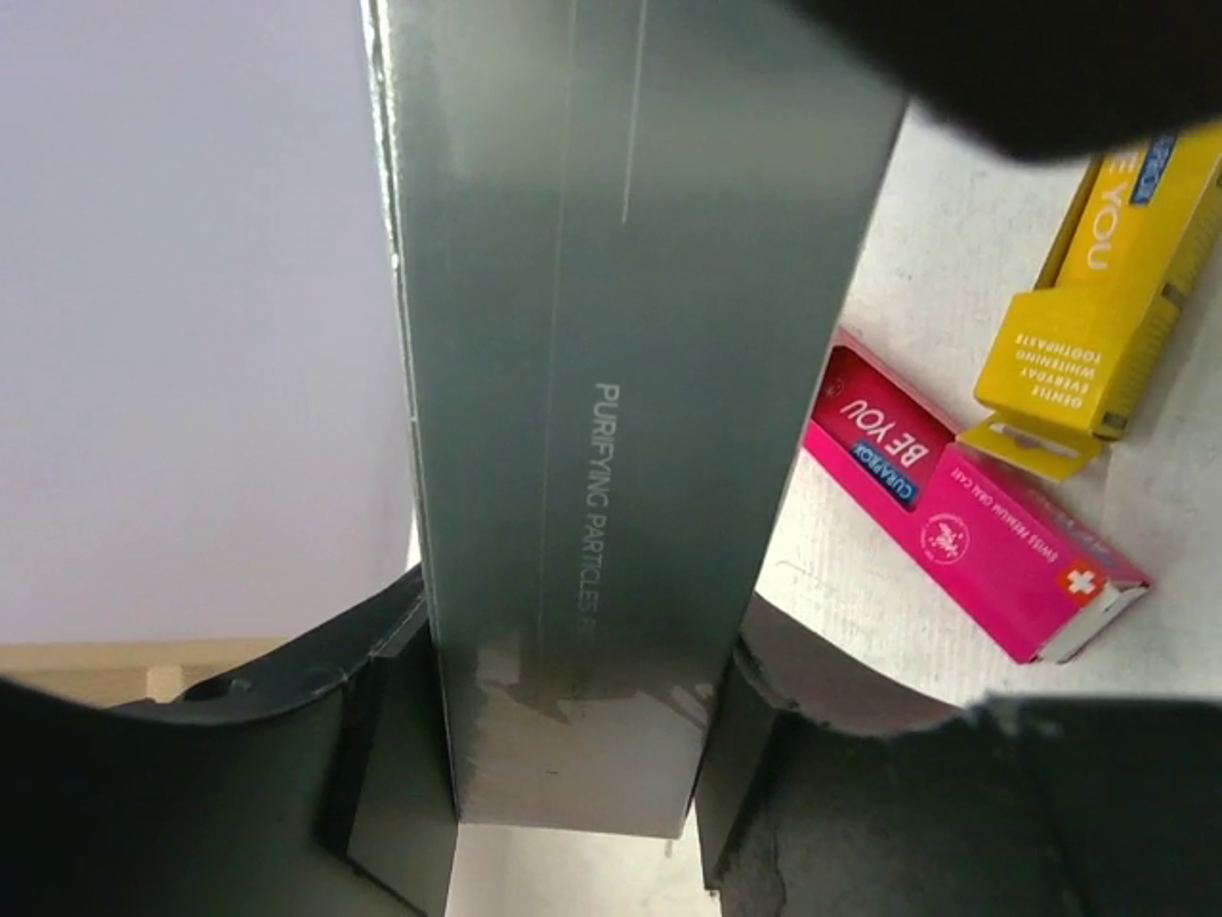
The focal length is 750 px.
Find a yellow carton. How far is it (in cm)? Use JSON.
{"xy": [1079, 342], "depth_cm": 21.6}
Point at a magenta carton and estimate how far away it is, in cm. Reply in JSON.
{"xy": [1024, 568], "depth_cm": 21.8}
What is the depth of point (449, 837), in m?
0.12
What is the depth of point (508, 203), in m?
0.06
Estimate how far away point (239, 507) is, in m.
0.61
